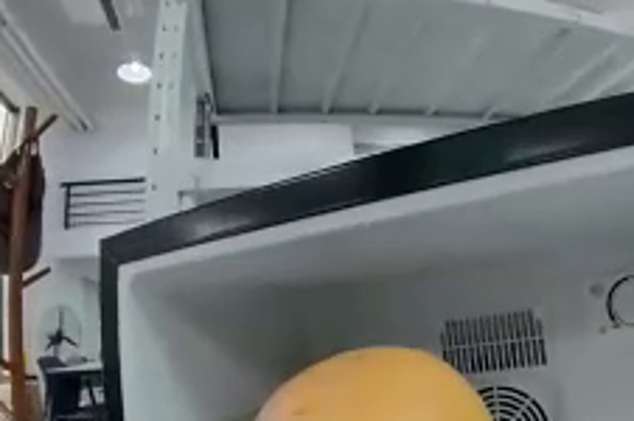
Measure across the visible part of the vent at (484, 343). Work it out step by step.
Physical span ≈ 8.6 cm
Endpoints: (441, 348), (541, 338)
Apparent span = sqrt((541 - 441)^2 + (348 - 338)^2) = 100 px
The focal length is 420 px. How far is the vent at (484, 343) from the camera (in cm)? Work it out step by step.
Distance from the camera = focal length * physical span / apparent span = 420 * 8.6 / 100 = 36.1 cm
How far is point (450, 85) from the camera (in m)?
1.25
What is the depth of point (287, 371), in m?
0.37
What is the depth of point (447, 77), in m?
1.21
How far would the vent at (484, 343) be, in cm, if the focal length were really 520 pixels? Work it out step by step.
Distance from the camera = focal length * physical span / apparent span = 520 * 8.6 / 100 = 44.7 cm
